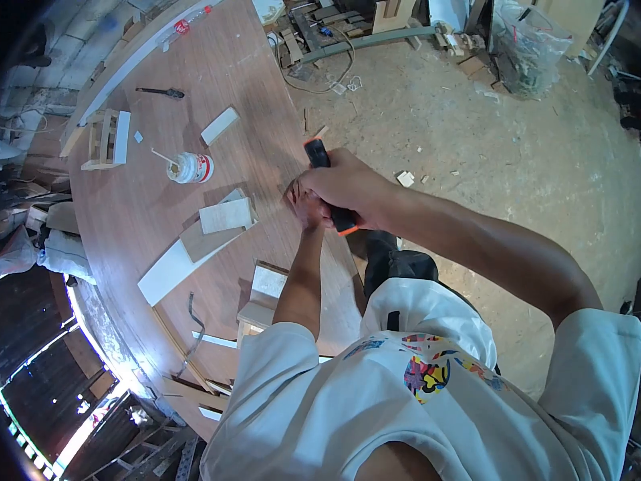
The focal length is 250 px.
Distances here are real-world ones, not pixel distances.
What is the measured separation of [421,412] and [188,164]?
64.0 cm

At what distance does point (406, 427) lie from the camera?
14.6 cm

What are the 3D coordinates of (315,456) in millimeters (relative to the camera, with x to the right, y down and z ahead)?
(-10, 186, 152)

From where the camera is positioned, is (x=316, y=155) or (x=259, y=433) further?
(x=316, y=155)

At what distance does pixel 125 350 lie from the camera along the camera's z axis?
195.4 centimetres

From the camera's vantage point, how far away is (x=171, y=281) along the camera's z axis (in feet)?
2.367

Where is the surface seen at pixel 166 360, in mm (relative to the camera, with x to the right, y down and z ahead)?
(-695, 516, 836)

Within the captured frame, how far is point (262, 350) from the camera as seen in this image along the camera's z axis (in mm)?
297

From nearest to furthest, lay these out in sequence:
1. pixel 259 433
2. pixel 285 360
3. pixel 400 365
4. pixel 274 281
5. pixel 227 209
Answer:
pixel 259 433 → pixel 400 365 → pixel 285 360 → pixel 227 209 → pixel 274 281

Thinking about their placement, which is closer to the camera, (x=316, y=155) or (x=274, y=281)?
(x=316, y=155)

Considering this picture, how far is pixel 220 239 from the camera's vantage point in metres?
0.644

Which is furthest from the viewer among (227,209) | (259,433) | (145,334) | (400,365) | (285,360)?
(145,334)

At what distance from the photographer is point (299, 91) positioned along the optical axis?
1.244m

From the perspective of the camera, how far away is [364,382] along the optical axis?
21.8 cm

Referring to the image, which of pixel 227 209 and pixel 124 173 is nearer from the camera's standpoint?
pixel 227 209

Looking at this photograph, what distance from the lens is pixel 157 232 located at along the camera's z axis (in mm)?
709

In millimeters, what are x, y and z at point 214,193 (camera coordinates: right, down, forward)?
(-305, -135, 651)

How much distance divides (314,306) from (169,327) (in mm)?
720

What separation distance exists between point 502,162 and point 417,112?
0.620 metres

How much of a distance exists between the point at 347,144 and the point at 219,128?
82.6cm

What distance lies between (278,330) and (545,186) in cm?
186.5

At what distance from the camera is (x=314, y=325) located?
0.376 meters

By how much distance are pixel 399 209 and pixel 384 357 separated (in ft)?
0.548
